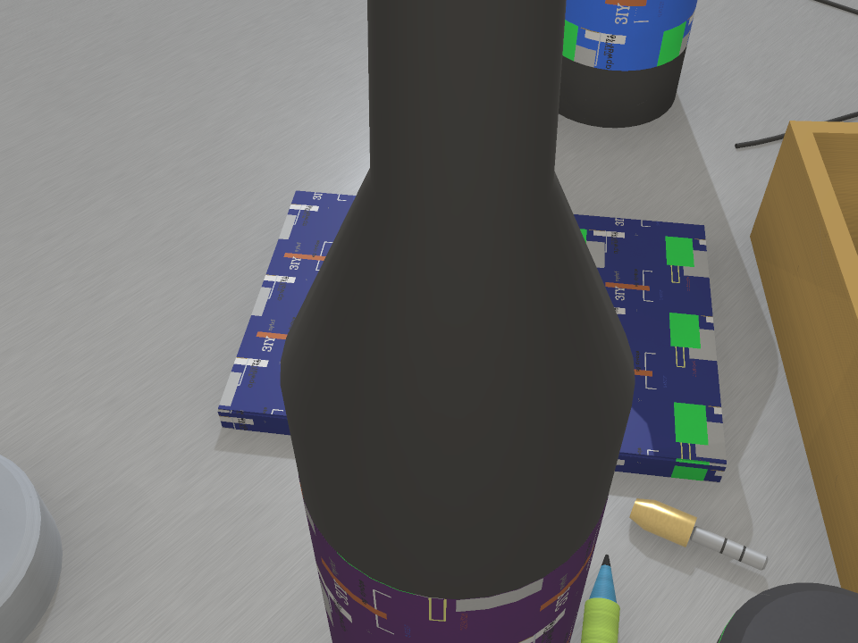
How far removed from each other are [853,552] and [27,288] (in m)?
0.401

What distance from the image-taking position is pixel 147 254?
489 millimetres

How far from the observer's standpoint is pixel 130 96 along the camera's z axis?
1.925 feet

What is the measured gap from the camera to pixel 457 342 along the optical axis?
15.9 cm

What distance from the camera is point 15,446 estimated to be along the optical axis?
0.408 metres

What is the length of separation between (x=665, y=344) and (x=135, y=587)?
0.828 feet

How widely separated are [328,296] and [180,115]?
17.28 inches

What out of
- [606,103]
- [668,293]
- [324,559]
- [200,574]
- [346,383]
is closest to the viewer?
[346,383]

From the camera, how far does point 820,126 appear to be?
43.7 centimetres

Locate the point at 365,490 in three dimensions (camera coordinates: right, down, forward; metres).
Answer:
(-0.012, 0.032, 0.177)

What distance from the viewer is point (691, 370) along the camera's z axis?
16.45 inches

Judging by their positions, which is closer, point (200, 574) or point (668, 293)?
point (200, 574)

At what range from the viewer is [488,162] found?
0.141 meters

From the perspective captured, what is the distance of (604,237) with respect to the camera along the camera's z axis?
47.7 centimetres

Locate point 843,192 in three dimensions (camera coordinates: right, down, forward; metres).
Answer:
(0.206, -0.064, 0.460)

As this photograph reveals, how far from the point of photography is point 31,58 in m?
0.616

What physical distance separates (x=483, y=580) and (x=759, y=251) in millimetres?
339

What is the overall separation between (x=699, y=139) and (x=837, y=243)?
18.6 cm

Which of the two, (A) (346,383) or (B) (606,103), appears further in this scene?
(B) (606,103)

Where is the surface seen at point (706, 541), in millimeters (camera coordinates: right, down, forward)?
(110, 87, 366)

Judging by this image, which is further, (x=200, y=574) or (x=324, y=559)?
(x=200, y=574)

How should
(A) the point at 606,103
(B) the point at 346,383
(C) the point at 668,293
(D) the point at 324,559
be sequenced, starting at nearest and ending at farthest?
(B) the point at 346,383 → (D) the point at 324,559 → (C) the point at 668,293 → (A) the point at 606,103

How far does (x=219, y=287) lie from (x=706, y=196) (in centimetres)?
27.2
